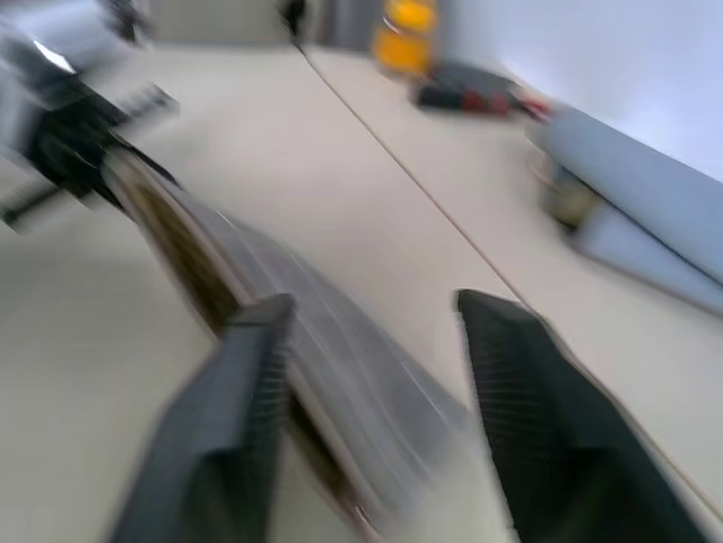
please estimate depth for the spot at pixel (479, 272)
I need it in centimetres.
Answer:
34.1cm
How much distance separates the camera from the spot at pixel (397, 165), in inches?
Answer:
17.3in
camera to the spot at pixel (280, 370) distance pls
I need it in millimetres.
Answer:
76mm
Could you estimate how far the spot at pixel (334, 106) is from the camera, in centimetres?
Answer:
53.3cm
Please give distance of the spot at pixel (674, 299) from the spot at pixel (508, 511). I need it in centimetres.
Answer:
38.2cm
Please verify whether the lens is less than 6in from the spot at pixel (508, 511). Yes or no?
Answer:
yes
